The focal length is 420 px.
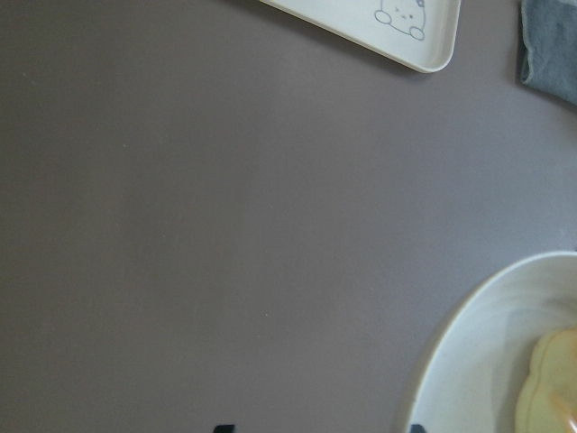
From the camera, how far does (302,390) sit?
341mm

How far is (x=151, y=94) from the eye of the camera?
323mm

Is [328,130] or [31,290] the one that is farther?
[328,130]

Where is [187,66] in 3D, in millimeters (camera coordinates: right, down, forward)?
(-81, -122, 335)

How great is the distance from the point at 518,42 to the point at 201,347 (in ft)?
1.526

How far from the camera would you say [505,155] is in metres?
0.452

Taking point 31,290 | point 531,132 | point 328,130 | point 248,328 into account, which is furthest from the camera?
point 531,132

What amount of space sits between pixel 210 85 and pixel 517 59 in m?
0.353

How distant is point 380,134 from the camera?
39.6 centimetres

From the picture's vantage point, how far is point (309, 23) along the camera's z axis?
374mm

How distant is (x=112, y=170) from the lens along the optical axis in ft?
1.017

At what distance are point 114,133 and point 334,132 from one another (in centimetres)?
18.2

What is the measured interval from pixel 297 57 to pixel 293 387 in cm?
27.8

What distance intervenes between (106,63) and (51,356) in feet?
0.706

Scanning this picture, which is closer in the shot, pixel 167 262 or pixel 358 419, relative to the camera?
pixel 167 262

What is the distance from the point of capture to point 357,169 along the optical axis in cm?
38.2

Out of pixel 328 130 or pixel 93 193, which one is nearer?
pixel 93 193

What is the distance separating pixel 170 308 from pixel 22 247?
0.109 metres

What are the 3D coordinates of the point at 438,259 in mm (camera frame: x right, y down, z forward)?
(143, 39, 400)

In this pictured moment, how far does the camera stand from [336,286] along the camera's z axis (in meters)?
0.362

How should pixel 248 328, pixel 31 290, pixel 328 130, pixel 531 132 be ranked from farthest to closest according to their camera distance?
pixel 531 132
pixel 328 130
pixel 248 328
pixel 31 290

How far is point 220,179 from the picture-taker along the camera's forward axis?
33.5 centimetres

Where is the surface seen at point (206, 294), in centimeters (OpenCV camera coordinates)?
(-6.4, 5.8, 32.3)
